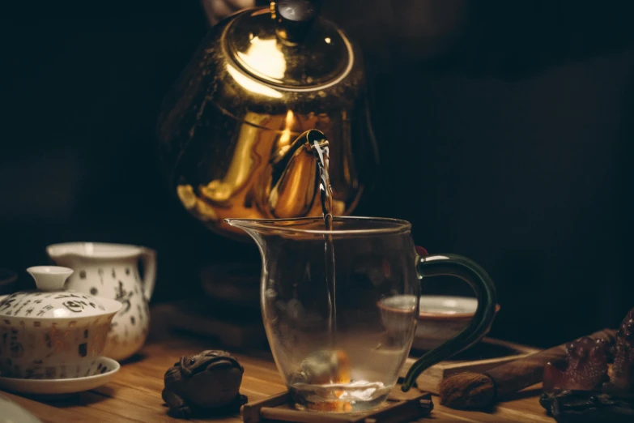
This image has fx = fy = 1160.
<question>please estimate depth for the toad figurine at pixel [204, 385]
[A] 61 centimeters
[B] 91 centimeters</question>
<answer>[A] 61 centimeters</answer>
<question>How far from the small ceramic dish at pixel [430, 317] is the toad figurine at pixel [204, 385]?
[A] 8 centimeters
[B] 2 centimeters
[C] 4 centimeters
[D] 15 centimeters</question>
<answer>[D] 15 centimeters</answer>
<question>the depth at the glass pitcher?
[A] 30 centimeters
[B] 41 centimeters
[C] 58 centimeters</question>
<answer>[C] 58 centimeters</answer>
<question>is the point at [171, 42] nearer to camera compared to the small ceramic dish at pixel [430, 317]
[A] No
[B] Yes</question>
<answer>[A] No</answer>
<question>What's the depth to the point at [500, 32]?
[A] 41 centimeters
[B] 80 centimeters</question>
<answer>[B] 80 centimeters</answer>
